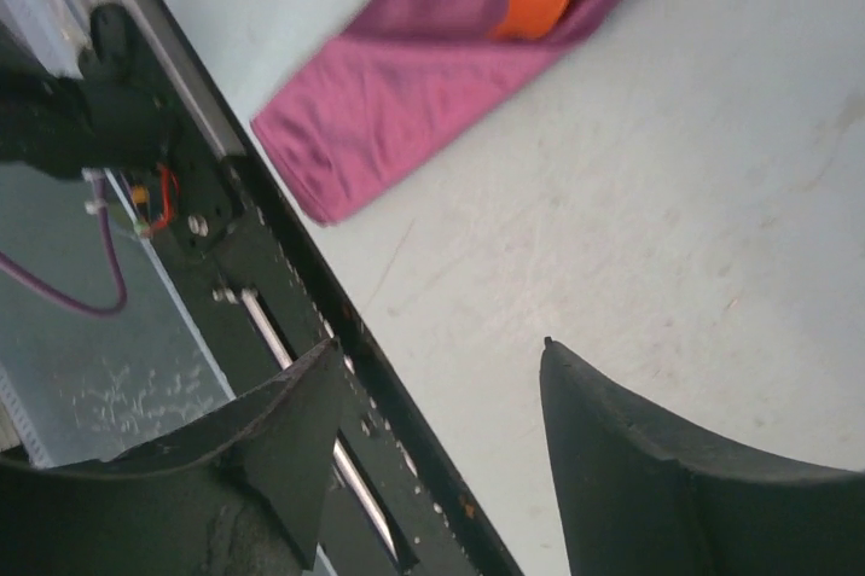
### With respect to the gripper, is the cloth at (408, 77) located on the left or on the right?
Left

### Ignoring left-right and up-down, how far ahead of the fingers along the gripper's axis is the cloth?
Around 17.3 cm

